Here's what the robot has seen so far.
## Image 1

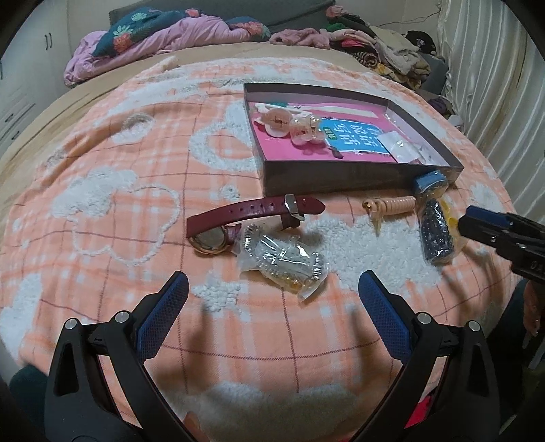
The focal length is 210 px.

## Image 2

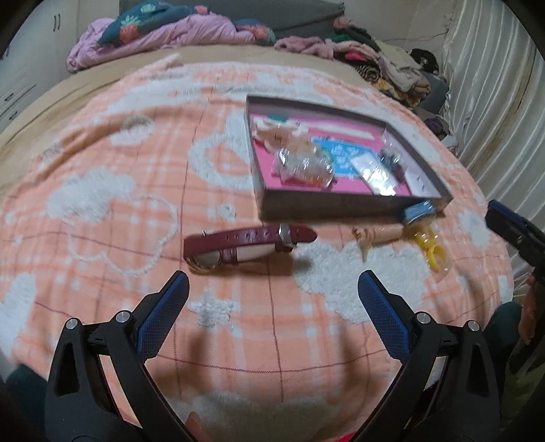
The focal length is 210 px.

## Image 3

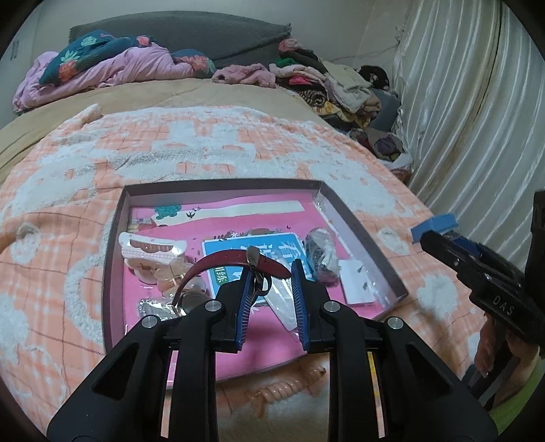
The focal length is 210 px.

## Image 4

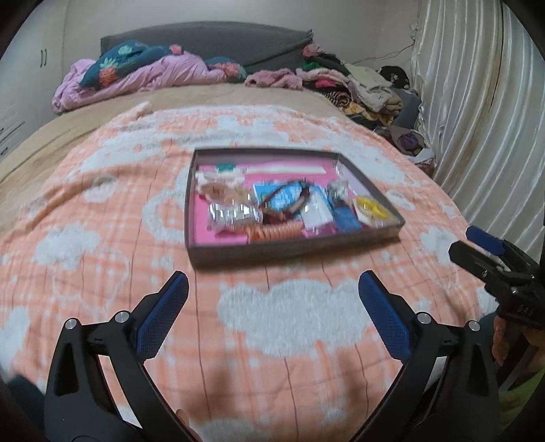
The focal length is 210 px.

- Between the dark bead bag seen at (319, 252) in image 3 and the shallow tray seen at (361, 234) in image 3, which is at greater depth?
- the shallow tray
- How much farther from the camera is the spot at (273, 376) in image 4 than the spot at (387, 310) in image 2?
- 74 mm
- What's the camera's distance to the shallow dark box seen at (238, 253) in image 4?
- 211 mm
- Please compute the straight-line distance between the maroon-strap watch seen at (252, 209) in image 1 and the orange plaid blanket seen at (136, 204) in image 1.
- 117 mm
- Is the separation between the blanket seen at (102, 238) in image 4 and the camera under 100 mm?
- no
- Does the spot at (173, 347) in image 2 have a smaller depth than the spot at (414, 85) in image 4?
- yes
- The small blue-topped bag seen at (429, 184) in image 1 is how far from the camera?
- 188 mm
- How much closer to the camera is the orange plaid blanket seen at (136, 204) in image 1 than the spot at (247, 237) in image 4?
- 87 mm
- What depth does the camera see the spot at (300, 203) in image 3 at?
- 336 mm
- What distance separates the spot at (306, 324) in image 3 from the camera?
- 70 mm
